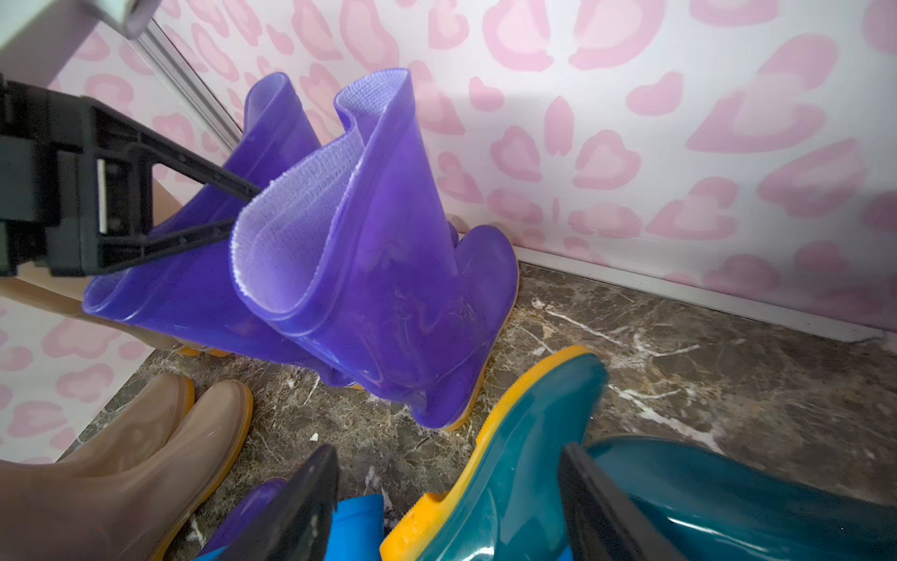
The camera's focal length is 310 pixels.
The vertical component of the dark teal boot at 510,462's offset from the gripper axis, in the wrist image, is 0.130 metres down.
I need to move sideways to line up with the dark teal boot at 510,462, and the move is 0.048 metres to the right.
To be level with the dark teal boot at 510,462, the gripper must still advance 0.092 metres.
